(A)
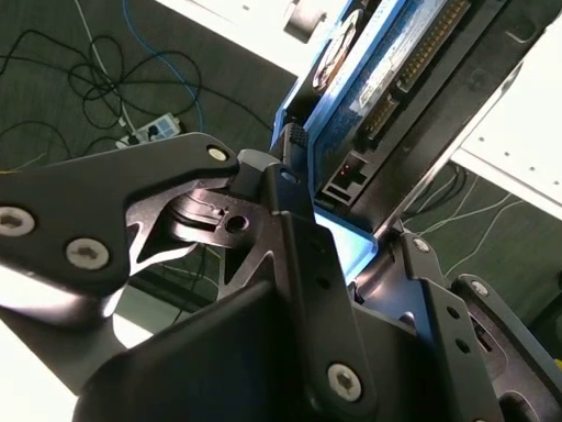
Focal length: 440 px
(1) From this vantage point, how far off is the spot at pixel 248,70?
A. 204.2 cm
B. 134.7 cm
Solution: B
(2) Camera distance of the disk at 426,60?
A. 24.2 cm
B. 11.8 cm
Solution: B
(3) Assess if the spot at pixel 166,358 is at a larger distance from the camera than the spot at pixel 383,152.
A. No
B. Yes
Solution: A
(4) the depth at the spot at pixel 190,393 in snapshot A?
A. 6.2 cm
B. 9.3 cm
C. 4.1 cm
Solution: A
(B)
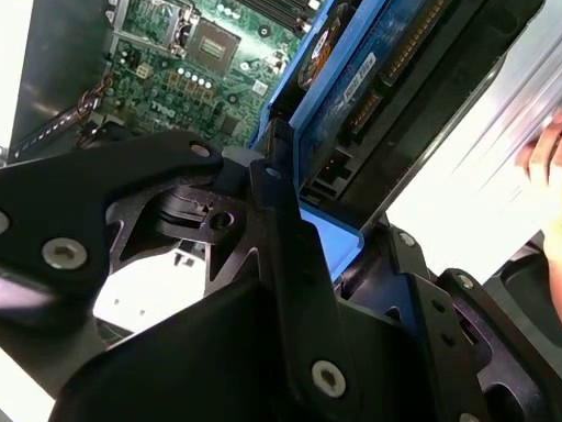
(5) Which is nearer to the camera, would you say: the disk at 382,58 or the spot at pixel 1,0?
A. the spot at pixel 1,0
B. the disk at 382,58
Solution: B
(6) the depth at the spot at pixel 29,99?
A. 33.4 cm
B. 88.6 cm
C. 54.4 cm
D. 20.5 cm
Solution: A
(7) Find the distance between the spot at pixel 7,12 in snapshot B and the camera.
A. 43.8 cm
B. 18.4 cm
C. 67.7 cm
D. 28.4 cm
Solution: D
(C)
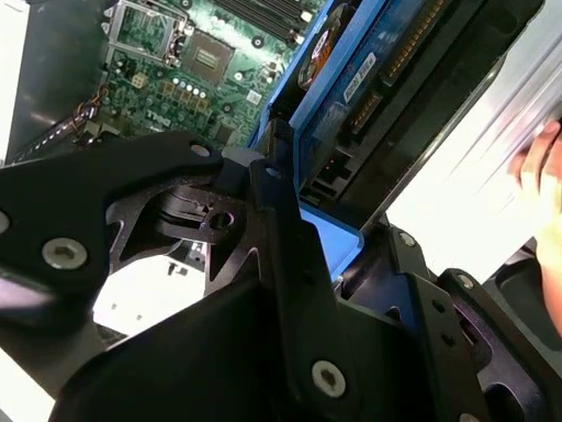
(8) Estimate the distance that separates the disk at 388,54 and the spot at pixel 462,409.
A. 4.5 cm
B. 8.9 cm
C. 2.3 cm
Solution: B
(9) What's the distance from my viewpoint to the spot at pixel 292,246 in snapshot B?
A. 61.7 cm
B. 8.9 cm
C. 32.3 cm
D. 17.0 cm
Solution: B
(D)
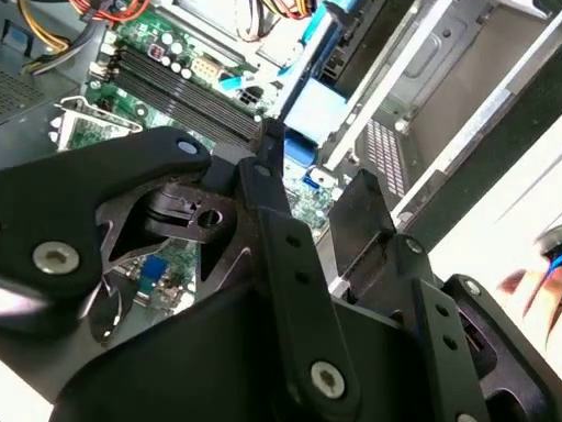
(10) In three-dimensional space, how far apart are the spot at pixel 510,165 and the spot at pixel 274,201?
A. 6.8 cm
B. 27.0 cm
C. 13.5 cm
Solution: C
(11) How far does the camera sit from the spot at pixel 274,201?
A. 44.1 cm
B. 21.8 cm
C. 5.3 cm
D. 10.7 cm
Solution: D
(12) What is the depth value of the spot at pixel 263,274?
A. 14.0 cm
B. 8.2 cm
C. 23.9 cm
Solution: B
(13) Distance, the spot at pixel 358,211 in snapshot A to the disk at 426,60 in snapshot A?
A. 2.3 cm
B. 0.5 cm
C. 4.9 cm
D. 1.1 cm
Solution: C
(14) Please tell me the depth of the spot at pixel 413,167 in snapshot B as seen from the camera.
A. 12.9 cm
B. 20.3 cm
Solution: A
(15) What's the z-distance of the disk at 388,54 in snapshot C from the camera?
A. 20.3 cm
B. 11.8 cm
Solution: B
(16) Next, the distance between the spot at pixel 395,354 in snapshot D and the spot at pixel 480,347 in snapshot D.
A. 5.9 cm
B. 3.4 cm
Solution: B
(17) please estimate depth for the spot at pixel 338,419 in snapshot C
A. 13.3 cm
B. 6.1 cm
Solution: B
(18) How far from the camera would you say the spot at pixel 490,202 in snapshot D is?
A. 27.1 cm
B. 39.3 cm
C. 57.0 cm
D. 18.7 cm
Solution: B
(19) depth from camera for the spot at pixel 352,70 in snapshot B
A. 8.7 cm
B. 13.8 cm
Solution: B
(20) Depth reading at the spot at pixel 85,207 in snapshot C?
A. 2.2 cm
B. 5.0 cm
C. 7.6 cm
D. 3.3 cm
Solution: C
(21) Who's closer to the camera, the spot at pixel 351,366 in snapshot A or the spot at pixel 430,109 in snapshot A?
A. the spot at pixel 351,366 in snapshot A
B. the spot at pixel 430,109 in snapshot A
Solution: A
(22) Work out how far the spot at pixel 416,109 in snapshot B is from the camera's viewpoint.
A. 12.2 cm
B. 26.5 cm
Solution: A
